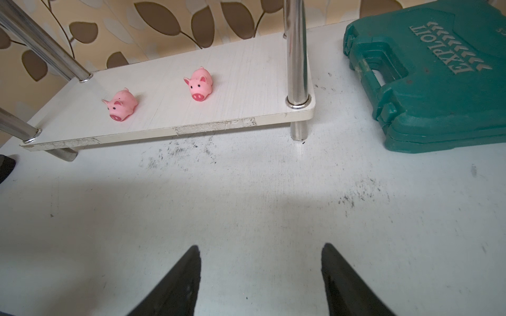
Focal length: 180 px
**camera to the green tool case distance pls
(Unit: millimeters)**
229

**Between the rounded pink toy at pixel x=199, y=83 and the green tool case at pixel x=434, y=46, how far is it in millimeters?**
316

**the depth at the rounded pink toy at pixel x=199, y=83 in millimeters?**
254

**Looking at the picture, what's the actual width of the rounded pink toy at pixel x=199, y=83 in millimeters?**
38

